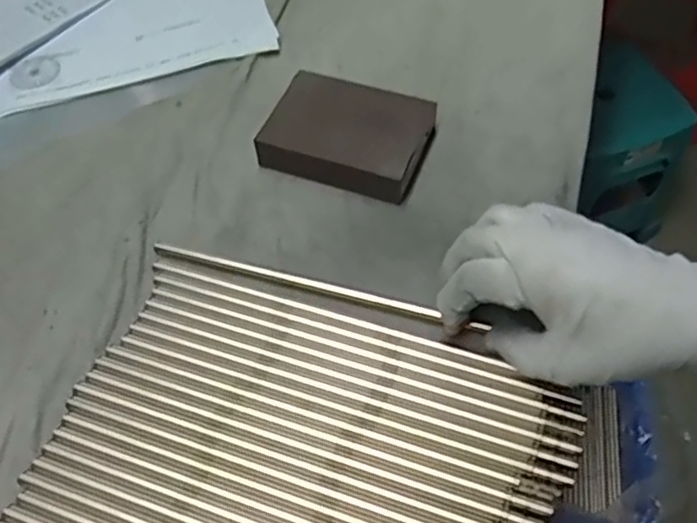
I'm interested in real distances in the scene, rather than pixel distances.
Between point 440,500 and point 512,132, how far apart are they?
239mm

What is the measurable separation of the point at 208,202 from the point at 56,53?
20.0 centimetres

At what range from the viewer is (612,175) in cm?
103.9

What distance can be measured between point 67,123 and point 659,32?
57.76 inches

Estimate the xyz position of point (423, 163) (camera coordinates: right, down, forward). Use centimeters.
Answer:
(4.8, -6.3, 40.4)

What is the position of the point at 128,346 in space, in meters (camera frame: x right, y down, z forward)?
(-0.117, 0.045, 0.334)

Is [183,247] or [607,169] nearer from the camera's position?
[183,247]

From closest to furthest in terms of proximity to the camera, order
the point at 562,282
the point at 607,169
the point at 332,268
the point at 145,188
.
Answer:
the point at 562,282, the point at 332,268, the point at 145,188, the point at 607,169

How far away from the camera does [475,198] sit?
1.257ft

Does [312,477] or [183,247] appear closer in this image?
[312,477]

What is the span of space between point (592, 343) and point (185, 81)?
1.076 feet

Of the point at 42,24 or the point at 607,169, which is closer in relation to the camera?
the point at 42,24

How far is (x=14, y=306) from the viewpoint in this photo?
353 mm

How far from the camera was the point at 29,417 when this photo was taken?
12.50 inches

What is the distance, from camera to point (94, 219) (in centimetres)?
38.2

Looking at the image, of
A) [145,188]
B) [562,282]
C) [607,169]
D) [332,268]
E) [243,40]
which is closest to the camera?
[562,282]

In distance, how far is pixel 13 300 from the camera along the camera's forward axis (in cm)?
35.5

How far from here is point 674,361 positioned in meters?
0.26

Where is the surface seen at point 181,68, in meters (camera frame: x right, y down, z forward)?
(-0.121, -0.140, 0.455)

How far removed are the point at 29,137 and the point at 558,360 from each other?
14.50 inches

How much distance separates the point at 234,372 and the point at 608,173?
2.920 feet

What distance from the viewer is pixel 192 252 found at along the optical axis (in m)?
0.37

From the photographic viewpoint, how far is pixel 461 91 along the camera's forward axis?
17.30 inches
